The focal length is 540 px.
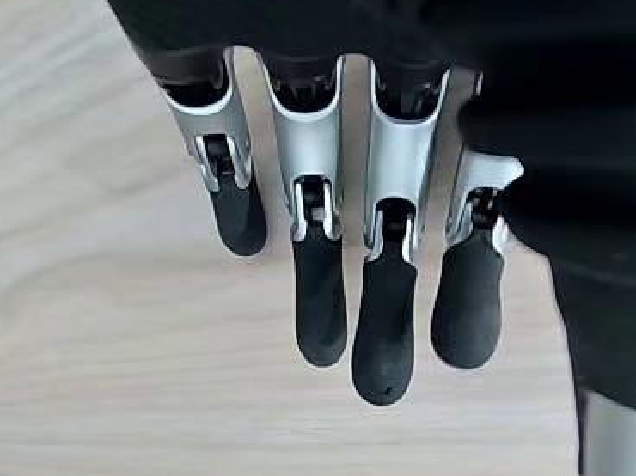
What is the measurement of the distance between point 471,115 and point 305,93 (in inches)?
2.40

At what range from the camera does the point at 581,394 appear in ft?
0.207

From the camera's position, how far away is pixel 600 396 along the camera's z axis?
60 mm

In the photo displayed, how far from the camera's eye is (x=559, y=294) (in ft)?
0.192

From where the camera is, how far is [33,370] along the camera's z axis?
9.42 inches

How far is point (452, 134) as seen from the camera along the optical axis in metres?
0.127

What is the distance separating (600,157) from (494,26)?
0.63 inches

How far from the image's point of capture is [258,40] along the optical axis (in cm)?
7.8

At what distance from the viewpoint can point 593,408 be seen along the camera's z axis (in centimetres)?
6.1

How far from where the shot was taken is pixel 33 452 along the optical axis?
26.7 centimetres

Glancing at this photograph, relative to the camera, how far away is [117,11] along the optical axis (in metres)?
0.083

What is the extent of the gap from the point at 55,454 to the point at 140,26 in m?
0.246

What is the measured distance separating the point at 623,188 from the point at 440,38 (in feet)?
0.081

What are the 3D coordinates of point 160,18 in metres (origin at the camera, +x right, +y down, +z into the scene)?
(-0.020, -0.028, 0.078)

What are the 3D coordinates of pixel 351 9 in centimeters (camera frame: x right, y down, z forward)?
(0.4, -2.6, 6.8)

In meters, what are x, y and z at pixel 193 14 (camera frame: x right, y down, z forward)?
(-0.015, -0.027, 0.075)

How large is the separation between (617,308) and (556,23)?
0.090 feet
